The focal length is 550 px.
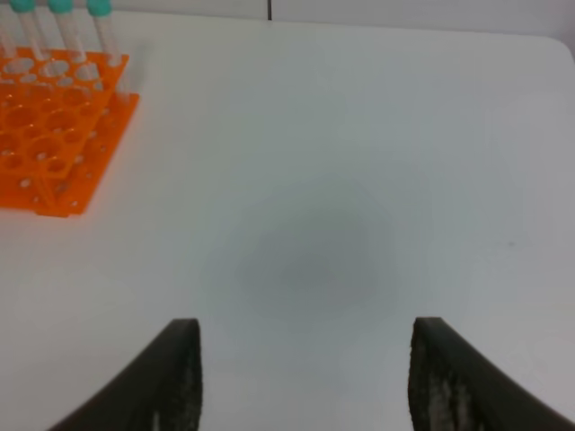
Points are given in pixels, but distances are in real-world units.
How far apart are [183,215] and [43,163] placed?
0.112m

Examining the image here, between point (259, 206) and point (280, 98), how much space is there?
0.144 m

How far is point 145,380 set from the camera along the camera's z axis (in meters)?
0.090

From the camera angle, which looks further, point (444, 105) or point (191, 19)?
point (191, 19)

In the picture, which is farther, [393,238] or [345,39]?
[345,39]

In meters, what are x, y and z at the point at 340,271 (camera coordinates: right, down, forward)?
(0.039, 0.043, 0.420)

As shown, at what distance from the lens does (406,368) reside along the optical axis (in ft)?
1.219

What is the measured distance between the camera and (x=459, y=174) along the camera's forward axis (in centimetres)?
48.7

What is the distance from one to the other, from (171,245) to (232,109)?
0.170 meters

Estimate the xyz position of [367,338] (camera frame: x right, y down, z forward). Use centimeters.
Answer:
(5.5, 8.6, 38.5)

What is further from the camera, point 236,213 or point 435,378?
point 236,213

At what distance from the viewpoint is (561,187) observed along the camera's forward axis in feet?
1.573

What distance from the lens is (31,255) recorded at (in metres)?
0.426

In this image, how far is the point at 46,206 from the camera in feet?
1.463

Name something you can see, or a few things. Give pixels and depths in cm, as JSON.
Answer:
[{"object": "rack", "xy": [54, 135], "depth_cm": 44.3}]

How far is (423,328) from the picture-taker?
0.110 m

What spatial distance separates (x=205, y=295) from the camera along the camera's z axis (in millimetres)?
406

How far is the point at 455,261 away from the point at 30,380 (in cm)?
31.4
